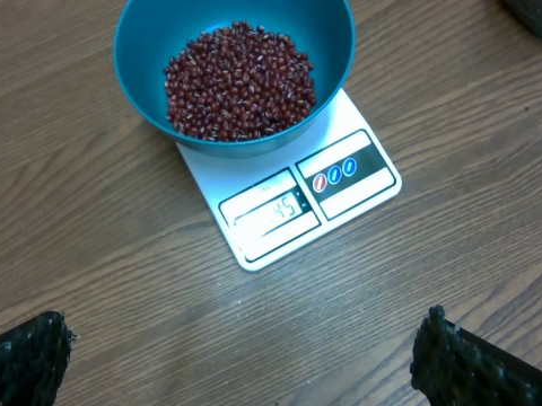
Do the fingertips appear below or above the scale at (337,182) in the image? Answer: Below
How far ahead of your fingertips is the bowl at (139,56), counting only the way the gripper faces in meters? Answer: 0.230
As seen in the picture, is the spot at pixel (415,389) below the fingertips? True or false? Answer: True
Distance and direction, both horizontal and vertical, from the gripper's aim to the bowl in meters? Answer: 0.083 to the left and 0.050 up
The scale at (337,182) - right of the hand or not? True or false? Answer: True
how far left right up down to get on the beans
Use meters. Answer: 0.005 to the left and 0.032 up
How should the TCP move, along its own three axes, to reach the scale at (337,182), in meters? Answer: 0.075 to the right, 0.046 down and 0.211 forward
